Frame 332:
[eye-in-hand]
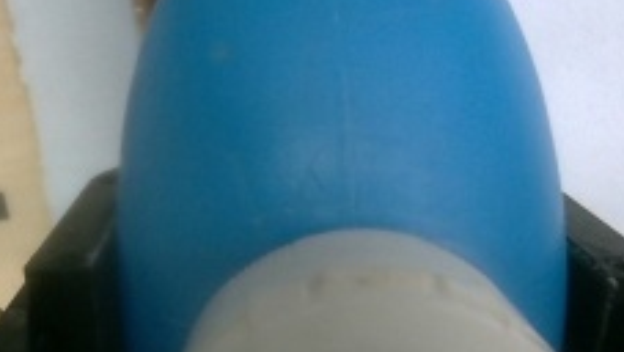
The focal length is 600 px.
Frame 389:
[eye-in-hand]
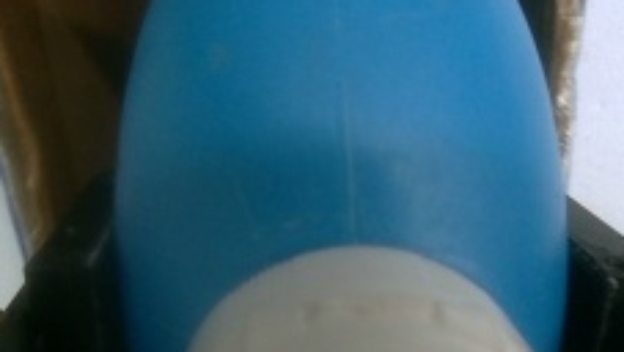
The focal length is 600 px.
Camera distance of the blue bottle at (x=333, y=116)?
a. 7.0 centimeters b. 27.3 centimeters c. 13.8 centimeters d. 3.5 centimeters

a.

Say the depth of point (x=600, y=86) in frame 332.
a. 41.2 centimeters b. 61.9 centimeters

a.

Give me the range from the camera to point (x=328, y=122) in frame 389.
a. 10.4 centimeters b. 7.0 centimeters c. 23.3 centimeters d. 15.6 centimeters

b.

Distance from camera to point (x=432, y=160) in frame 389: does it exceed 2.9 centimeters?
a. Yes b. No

a.

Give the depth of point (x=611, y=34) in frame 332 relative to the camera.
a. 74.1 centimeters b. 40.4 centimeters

b.

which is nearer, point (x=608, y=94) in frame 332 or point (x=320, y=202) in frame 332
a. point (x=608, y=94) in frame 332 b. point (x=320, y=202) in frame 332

b.

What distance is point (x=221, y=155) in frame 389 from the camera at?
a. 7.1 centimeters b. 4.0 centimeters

a.

